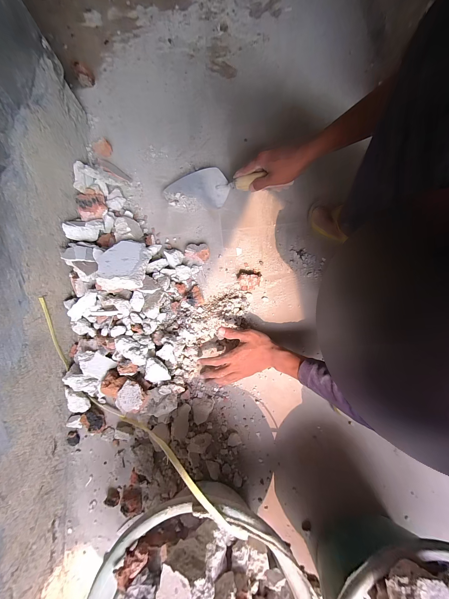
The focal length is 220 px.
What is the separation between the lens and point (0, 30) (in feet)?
1.22

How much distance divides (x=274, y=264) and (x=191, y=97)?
0.53 m

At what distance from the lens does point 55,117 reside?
1.596 ft

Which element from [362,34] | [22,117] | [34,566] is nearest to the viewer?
[34,566]

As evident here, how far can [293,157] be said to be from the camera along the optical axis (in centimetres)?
40.0

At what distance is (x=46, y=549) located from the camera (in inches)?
14.92

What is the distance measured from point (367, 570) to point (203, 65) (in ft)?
3.51

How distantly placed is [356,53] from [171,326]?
88.8cm

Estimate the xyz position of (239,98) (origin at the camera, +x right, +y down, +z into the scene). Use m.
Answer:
(0.043, -0.565, 0.626)

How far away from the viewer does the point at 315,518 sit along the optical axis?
40.3 cm

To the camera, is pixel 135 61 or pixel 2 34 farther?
pixel 135 61

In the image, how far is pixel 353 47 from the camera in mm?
623

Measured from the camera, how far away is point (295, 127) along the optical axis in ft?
2.00

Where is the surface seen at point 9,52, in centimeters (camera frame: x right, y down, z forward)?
(-37.0, -42.4, 38.4)

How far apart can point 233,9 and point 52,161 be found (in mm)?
741

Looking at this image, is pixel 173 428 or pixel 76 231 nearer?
pixel 173 428

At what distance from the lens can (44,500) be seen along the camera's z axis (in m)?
0.38

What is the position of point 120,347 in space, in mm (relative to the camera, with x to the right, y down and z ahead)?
(-196, 89, 419)

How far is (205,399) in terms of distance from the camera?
17.71 inches

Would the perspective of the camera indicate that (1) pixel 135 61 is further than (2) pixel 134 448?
Yes

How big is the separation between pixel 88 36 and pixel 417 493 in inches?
54.83

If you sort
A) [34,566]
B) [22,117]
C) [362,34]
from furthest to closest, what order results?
[362,34]
[22,117]
[34,566]

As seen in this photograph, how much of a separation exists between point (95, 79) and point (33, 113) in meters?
0.34
